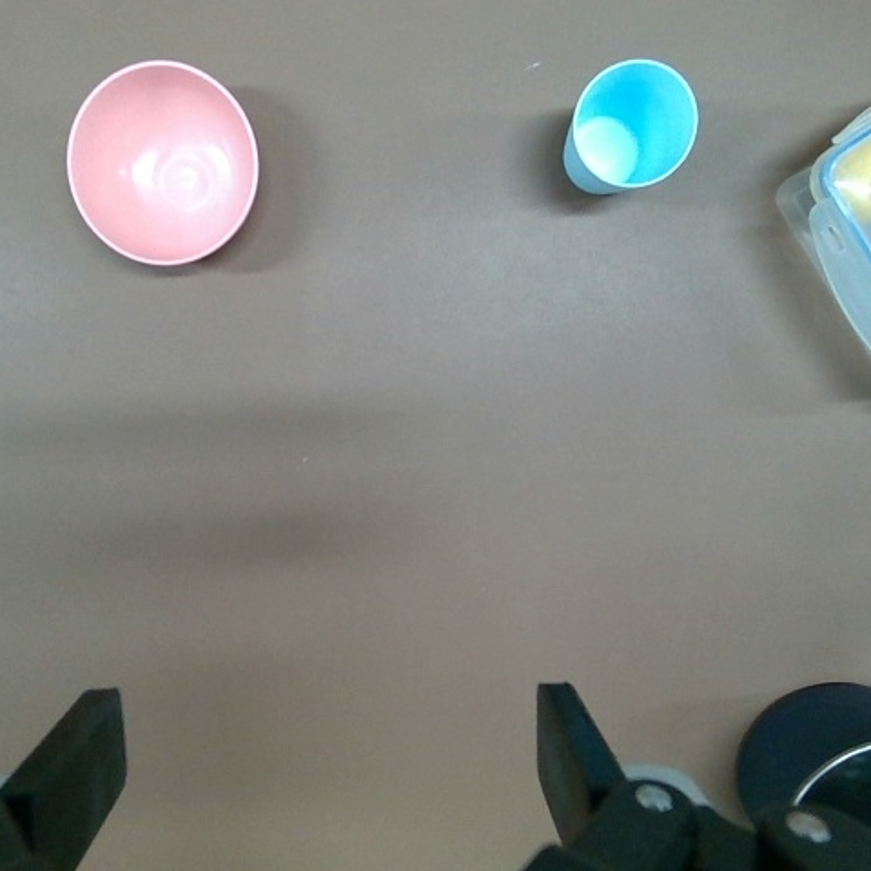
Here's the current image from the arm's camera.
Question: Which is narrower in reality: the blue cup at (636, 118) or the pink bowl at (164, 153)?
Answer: The blue cup

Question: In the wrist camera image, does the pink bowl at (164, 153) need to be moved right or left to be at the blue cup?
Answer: Right

